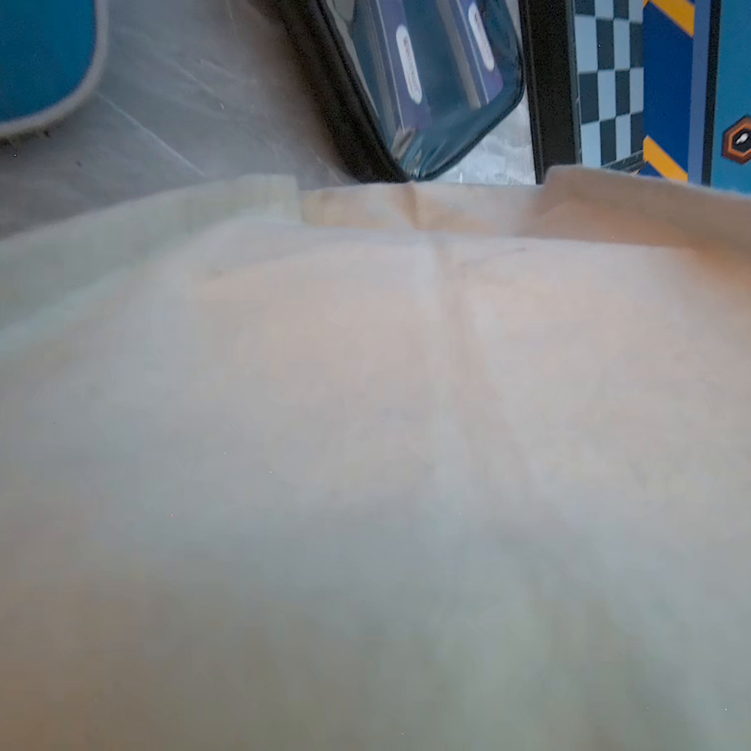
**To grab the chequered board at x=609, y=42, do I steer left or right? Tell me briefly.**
The chequered board at x=609, y=42 is positioned to the gripper's right.

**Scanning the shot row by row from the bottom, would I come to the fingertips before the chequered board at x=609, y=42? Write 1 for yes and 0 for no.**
1.

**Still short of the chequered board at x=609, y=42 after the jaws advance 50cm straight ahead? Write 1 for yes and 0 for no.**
0

